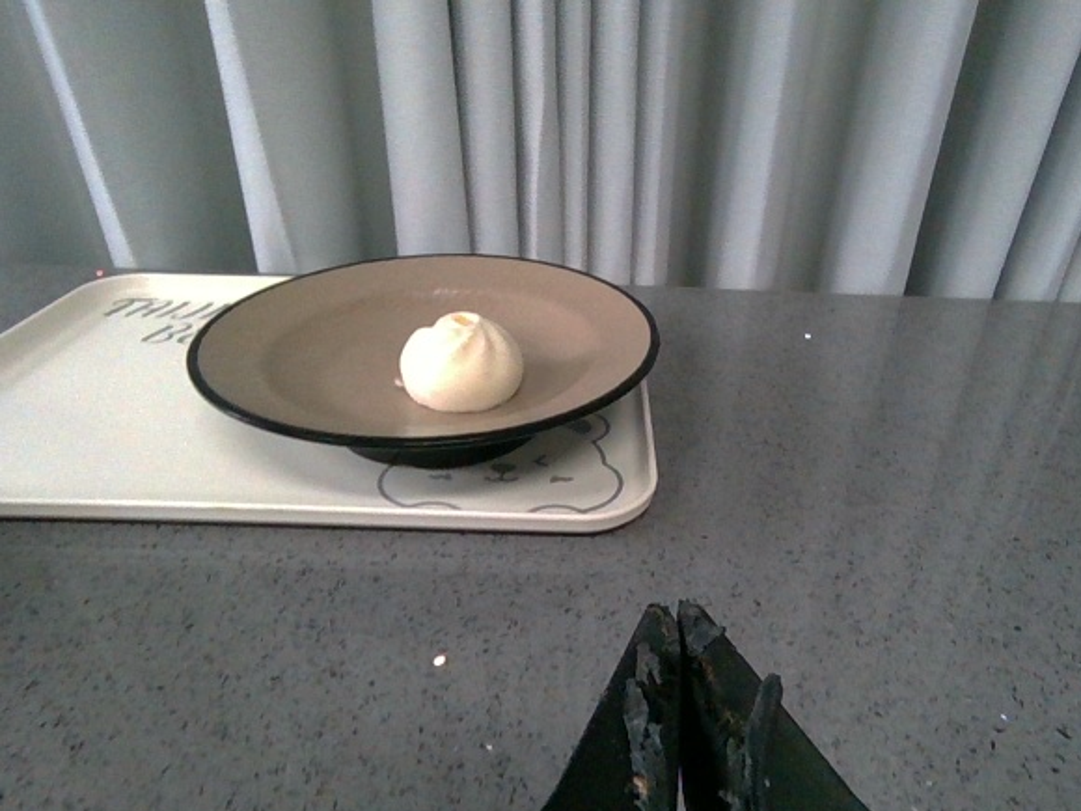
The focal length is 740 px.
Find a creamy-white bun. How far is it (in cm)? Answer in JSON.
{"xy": [463, 364], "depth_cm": 35.2}
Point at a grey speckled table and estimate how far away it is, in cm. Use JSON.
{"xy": [932, 485], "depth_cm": 36.5}
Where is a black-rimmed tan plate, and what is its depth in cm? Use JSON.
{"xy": [301, 357], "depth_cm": 39.4}
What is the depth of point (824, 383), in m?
0.463
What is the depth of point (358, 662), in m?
0.257
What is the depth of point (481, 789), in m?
0.217
